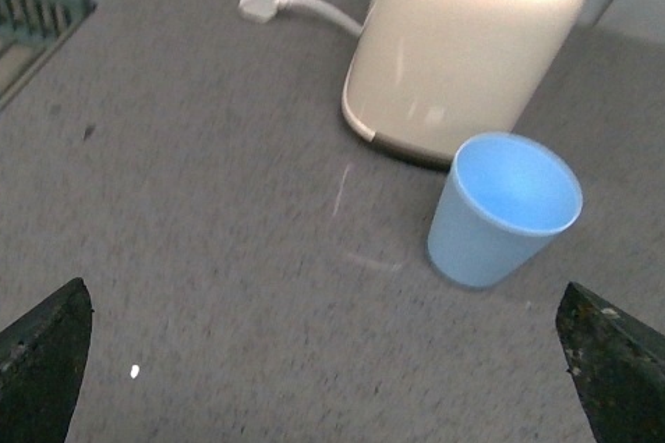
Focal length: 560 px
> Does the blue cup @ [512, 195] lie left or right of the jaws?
From what I can see, right.
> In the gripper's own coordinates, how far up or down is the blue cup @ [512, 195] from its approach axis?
The gripper should go 11.9 centimetres down.
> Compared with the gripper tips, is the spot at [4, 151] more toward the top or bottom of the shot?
The spot at [4, 151] is closer to the top edge than the gripper tips.
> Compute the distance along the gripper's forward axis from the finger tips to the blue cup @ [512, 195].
25.0 centimetres or so.
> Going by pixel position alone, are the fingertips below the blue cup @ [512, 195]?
Yes.
